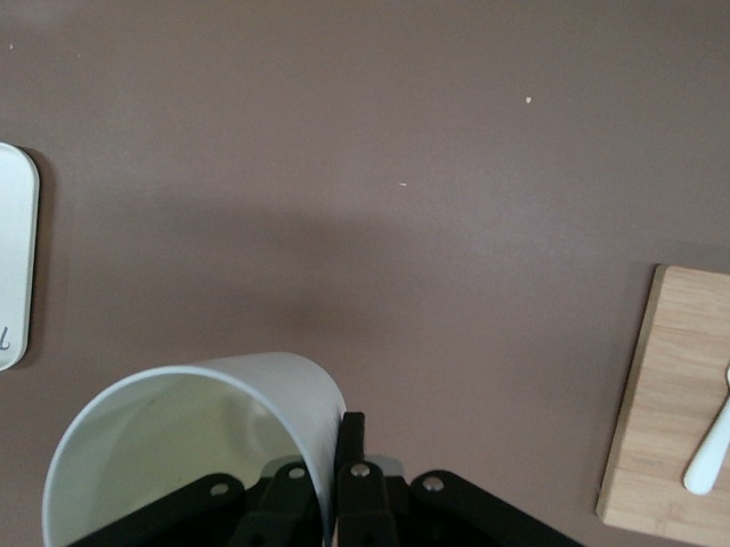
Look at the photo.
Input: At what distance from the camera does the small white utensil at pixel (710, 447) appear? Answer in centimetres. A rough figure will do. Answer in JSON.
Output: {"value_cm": 37}
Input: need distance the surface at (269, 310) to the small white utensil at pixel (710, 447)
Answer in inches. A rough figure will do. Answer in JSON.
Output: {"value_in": 16}
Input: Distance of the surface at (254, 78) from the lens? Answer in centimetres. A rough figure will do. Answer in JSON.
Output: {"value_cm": 39}
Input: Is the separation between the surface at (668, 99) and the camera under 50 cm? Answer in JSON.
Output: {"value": true}
